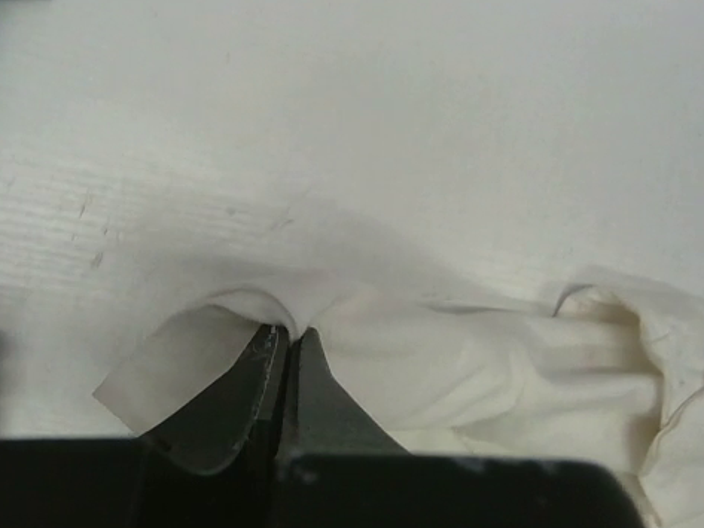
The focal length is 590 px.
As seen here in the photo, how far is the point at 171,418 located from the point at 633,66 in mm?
328

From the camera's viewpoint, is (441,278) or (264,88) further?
(441,278)

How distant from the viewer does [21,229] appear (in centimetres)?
23.1

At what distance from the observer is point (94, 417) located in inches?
9.54

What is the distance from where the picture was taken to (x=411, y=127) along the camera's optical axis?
11.26 inches

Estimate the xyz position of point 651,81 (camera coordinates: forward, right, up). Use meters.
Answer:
(0.331, 0.163, 0.100)

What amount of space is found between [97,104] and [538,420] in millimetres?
251

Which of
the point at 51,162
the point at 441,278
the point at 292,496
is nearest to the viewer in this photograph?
the point at 292,496

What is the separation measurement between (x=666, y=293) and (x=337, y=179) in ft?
0.645

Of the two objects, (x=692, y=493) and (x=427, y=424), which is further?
(x=692, y=493)

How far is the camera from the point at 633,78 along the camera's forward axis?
1.074ft

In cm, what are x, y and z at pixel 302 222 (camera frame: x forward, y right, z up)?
(27.0, -2.3, 1.9)

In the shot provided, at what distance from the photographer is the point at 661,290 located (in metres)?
0.336

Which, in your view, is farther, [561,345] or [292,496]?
[561,345]

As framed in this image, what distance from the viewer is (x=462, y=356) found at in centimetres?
27.2

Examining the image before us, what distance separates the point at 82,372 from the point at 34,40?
140 millimetres

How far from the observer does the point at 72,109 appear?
237mm

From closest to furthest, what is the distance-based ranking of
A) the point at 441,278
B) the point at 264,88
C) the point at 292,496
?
the point at 292,496, the point at 264,88, the point at 441,278

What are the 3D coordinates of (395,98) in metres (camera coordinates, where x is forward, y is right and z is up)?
(0.283, 0.020, 0.079)

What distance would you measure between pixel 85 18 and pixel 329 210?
13.3 cm

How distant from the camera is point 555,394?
29.2cm

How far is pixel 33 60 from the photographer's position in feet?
0.759

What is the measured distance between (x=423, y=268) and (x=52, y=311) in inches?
6.68
